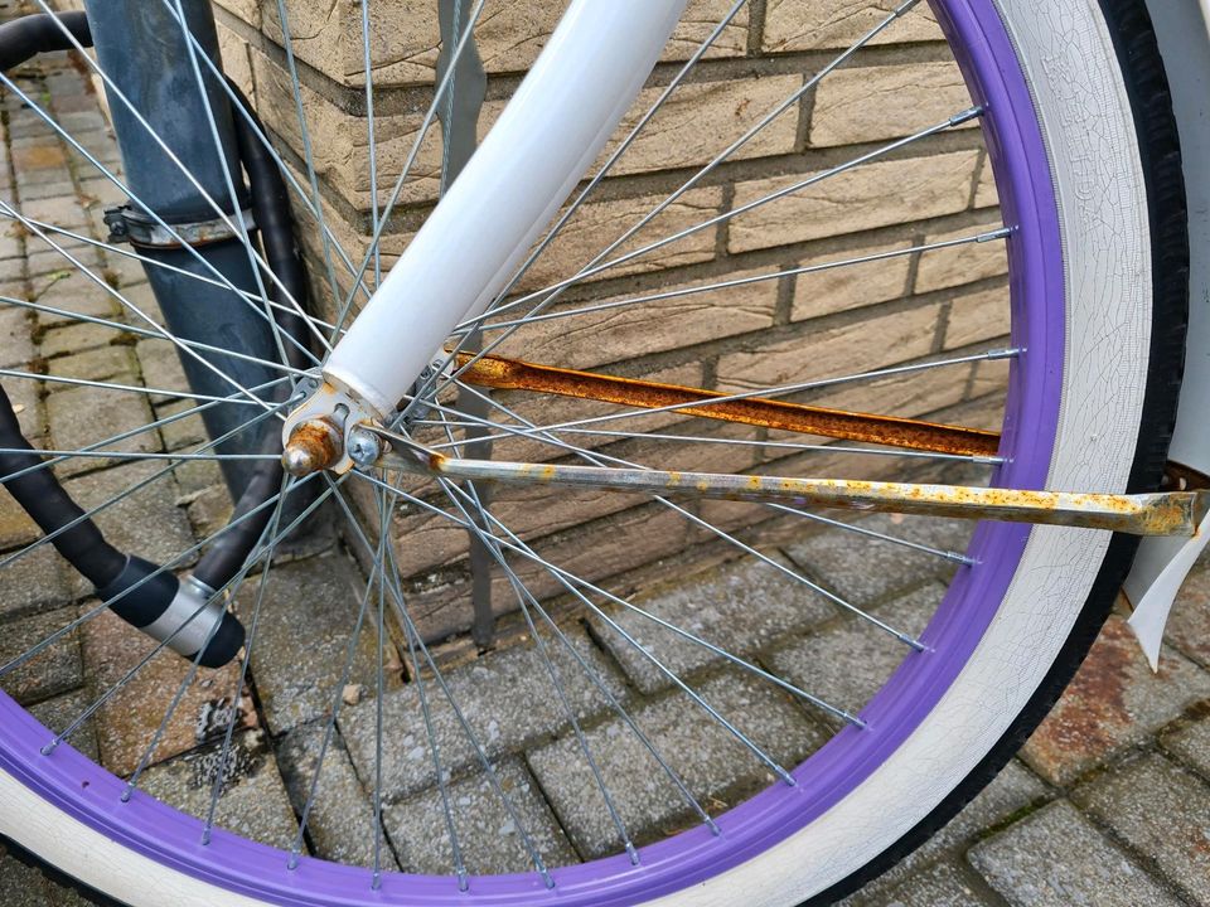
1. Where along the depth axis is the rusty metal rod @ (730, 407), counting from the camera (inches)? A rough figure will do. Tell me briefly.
The depth is 24in.
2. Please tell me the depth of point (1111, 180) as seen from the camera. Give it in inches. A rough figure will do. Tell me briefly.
About 19in from the camera.
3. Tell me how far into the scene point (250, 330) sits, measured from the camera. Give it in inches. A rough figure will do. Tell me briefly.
Its depth is about 31in.
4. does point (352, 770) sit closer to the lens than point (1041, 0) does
no
